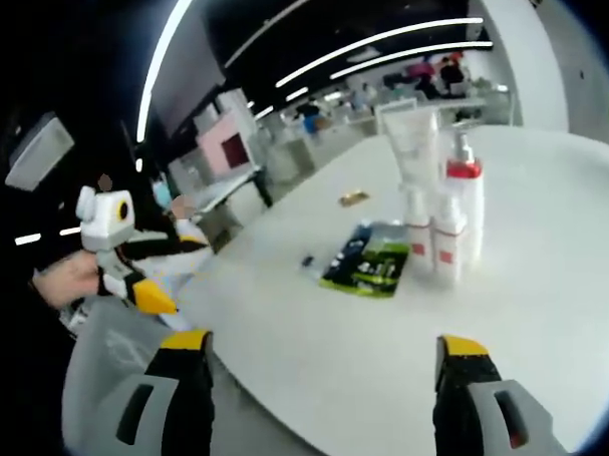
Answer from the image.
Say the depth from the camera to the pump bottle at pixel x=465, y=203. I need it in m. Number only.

0.160

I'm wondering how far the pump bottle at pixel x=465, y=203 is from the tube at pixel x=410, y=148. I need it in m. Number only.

0.078

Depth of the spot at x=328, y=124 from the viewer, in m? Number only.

2.968

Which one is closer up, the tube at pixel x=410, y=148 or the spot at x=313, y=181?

tube at pixel x=410, y=148

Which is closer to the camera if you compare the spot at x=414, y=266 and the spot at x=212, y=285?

spot at x=414, y=266

